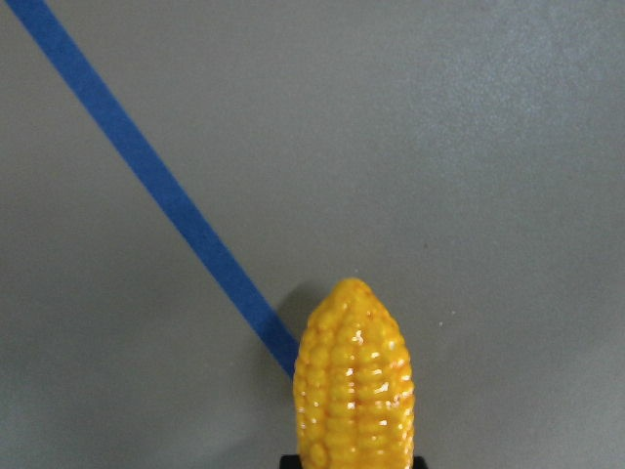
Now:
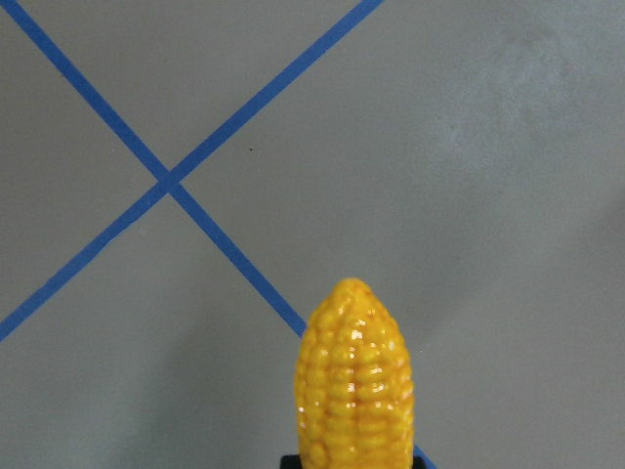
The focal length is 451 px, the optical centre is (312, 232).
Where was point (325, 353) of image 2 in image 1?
moved
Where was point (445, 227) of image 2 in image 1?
[527, 71]
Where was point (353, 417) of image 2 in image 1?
moved
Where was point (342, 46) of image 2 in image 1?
out of view
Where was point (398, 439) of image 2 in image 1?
moved
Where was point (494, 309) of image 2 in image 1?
[589, 244]
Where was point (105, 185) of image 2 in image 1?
out of view
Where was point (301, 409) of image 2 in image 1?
moved
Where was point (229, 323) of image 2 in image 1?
[66, 217]
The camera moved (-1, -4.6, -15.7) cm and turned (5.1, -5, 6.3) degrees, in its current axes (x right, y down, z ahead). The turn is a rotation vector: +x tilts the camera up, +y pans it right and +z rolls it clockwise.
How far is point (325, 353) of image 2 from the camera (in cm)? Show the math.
Match in image 1: it moved, so can't triangulate
Estimated depth ≈ 14.9 cm
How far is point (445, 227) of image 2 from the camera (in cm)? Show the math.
Match in image 1: (527, 71)
Lens distortion: small
Corrected for the turn = (527, 71) rotated by (-5.1, 5, -6.3) degrees = (553, 84)
Disparity in y = 84 − 227 = -143 px
Pixels from centre = 84 − 232 = -148 px
Depth = (focal length × move down − pixels from centre × move ahead) ÷ disparity = (451 × (-4.6) − (-148) × (-15.7)) ÷ (-143) = (-2074.6 − 2323.6) ÷ (-143) = -4398.2 ÷ (-143) = 30.8 cm
